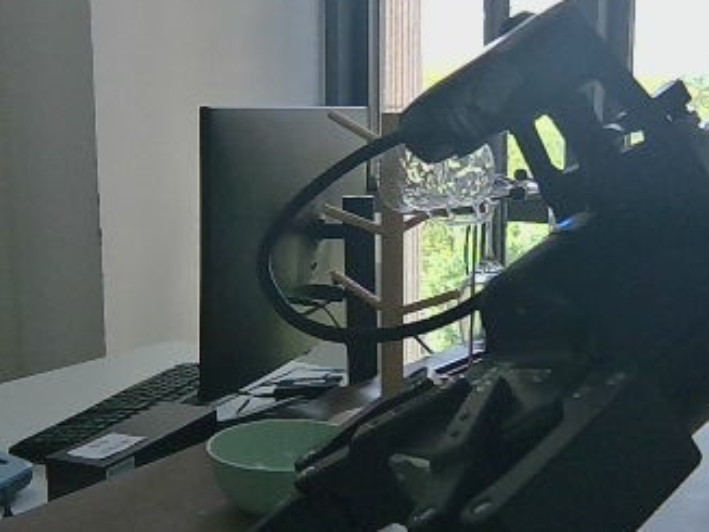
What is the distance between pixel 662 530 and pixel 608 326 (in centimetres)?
60.7

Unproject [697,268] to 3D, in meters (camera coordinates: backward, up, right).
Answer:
(-0.282, -0.001, 0.096)

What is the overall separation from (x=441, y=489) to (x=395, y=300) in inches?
30.75

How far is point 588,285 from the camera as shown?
284 mm

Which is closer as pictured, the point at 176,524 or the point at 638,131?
the point at 638,131

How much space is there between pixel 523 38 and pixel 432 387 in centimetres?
10.9

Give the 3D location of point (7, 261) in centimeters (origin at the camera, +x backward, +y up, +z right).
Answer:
(-266.6, 1.1, -90.8)

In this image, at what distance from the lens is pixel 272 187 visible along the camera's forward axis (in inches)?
47.05

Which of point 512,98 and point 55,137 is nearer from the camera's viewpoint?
point 512,98

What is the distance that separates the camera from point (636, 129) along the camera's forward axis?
296 mm

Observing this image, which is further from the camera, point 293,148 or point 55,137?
point 55,137

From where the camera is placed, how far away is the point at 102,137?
8.137ft

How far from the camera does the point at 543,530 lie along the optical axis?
23.2cm

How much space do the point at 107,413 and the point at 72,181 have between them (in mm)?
1224

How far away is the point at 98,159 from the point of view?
8.091ft

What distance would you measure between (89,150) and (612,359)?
2331 millimetres

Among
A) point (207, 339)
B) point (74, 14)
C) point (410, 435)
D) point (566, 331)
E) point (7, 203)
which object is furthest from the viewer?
point (7, 203)

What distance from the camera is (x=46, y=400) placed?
1556mm

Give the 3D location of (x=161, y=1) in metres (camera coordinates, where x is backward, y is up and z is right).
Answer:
(-2.608, 0.677, -0.493)

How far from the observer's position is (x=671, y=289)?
28.0 centimetres

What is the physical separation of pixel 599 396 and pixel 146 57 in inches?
97.17

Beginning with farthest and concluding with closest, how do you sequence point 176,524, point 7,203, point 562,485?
point 7,203 > point 176,524 > point 562,485

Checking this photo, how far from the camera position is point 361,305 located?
50.84 inches
